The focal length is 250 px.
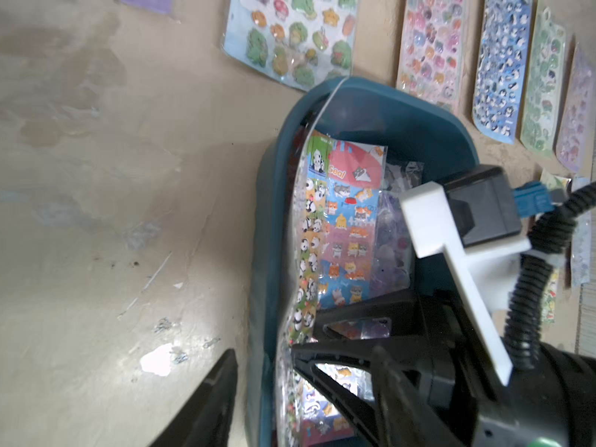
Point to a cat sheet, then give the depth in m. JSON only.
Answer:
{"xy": [350, 232], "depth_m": 0.196}

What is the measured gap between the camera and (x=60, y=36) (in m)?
0.123

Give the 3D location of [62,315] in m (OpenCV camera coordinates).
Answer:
(-0.118, 0.043, 0.131)

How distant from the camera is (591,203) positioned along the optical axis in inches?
4.07

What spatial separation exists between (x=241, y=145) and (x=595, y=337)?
75.2 centimetres

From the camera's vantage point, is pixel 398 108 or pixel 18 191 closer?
pixel 18 191

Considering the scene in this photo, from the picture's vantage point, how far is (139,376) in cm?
14.7

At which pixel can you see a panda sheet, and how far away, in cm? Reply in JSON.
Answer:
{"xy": [310, 240], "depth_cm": 18.0}

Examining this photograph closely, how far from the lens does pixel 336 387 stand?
15.3 cm

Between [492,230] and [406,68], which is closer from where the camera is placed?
[492,230]

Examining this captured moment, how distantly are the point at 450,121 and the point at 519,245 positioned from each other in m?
0.092

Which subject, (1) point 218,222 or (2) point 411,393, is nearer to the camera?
(2) point 411,393

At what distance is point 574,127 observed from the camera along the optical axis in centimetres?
40.2

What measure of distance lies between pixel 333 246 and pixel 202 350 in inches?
4.31

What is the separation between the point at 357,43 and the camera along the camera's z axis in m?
0.199

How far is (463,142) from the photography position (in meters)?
0.173

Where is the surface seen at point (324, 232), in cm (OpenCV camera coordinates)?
(2.0, 0.6, 18.7)

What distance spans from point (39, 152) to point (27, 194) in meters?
0.020

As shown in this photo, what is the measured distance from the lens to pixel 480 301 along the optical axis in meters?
0.111
